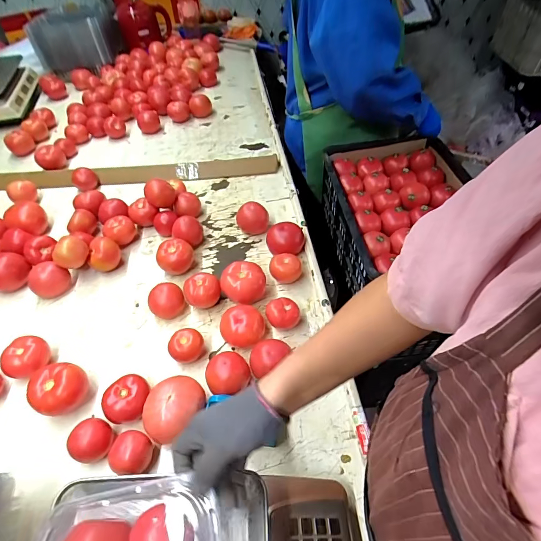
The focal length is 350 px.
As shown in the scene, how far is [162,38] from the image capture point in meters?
1.700

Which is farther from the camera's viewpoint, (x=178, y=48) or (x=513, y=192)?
(x=178, y=48)

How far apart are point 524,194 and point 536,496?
0.158 m

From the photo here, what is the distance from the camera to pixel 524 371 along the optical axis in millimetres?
182

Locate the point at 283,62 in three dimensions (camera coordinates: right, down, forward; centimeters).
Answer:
(6.0, -91.8, 153.6)

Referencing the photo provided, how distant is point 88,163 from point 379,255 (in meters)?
0.966

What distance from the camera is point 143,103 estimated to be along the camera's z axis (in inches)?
47.16

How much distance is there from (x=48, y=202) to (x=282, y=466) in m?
0.877

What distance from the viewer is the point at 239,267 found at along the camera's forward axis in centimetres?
67.4

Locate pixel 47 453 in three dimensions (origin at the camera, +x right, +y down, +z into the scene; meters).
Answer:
(-0.354, 0.291, 0.551)

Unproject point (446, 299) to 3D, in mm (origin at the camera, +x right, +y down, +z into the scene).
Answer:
(137, 22, 271)

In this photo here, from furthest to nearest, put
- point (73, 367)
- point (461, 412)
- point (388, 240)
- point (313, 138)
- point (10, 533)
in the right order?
point (313, 138) > point (388, 240) > point (73, 367) > point (10, 533) > point (461, 412)

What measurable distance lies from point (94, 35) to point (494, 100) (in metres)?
1.880

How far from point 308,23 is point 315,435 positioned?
0.773m

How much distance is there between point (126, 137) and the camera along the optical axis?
3.824 ft

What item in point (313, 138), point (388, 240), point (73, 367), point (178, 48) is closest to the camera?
point (73, 367)

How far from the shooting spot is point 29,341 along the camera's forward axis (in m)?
0.605

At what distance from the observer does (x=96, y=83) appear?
1.338 m

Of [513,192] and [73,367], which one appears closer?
[513,192]

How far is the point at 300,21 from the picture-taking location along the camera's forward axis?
70.9 centimetres

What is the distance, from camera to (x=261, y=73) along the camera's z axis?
142.3cm

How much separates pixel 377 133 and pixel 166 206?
2.004ft

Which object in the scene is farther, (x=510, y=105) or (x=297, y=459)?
(x=510, y=105)
